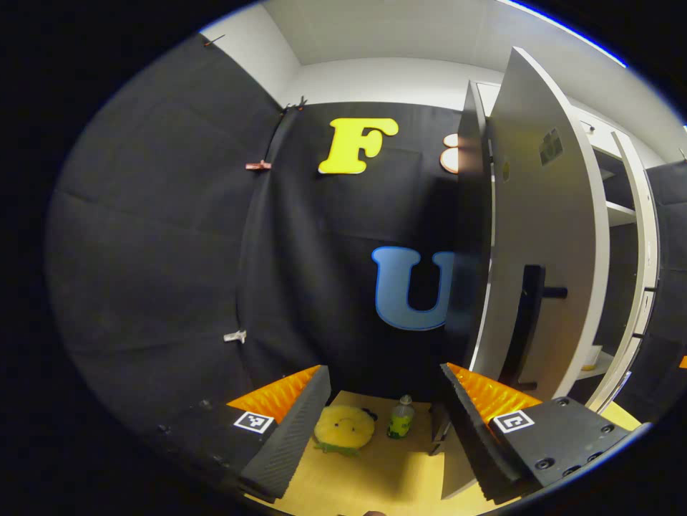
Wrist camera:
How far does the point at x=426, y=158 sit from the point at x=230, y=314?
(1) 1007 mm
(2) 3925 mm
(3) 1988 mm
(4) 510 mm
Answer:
1
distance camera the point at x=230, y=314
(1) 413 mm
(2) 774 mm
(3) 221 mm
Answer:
2
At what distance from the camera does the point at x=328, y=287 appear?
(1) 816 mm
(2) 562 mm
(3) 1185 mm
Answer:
1
